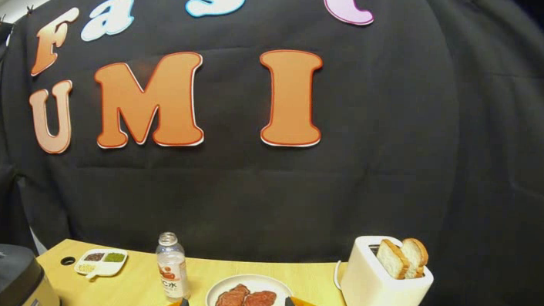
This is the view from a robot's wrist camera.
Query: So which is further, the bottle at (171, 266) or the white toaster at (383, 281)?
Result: The bottle.
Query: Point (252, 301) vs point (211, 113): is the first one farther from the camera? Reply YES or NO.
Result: NO.
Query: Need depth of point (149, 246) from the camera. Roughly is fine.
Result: 0.72 meters.
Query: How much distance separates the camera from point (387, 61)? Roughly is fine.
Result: 0.70 meters.
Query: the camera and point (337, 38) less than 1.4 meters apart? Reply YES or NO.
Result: YES.
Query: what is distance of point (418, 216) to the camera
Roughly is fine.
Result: 0.72 meters.
